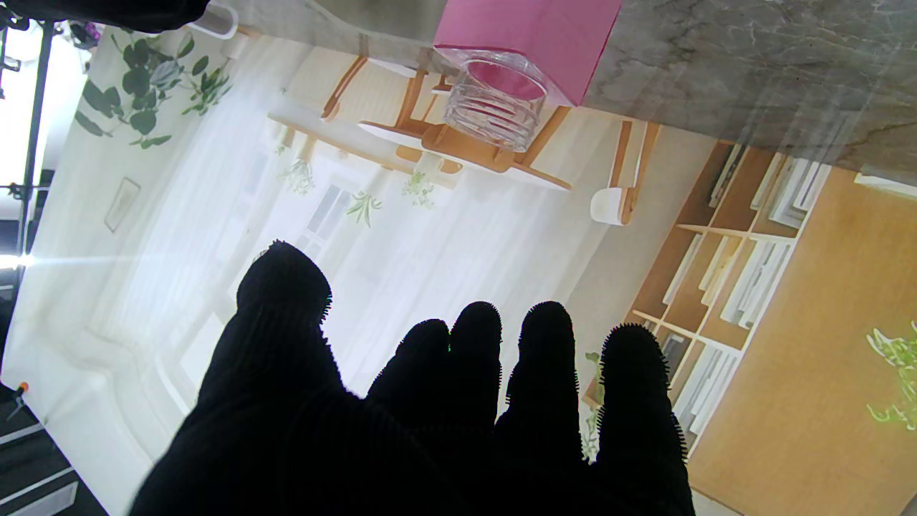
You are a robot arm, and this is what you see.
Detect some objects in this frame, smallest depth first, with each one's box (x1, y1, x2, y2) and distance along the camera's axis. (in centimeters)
1. pink square bottle: [434, 0, 622, 152]; 16.2 cm
2. white plastic object: [590, 187, 628, 226]; 48.4 cm

